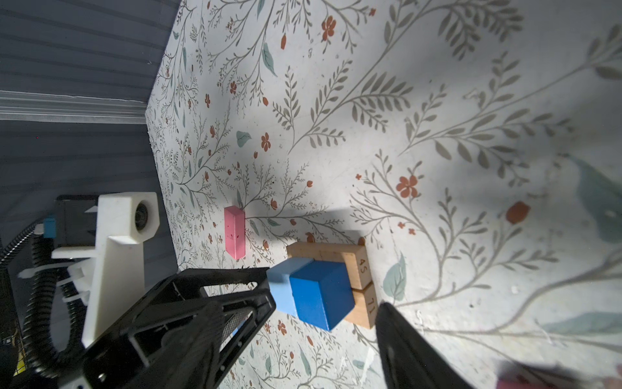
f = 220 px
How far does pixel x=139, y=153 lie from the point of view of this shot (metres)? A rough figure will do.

0.63 metres

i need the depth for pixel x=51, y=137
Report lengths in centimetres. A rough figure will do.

52 centimetres

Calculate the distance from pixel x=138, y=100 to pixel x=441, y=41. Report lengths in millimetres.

757 millimetres

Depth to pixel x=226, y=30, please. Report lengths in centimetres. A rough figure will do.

24 centimetres

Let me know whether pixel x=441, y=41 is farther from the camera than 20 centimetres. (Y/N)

N

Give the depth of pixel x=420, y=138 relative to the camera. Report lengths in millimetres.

121 millimetres

